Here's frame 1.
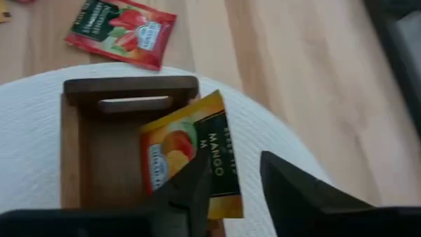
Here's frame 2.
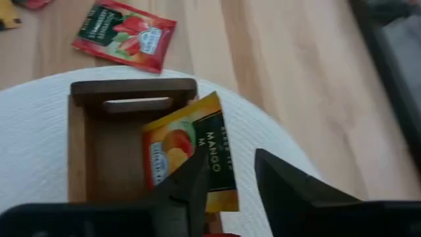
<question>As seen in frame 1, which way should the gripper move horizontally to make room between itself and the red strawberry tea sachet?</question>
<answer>right</answer>
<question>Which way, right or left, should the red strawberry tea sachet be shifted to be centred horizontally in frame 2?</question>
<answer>right</answer>
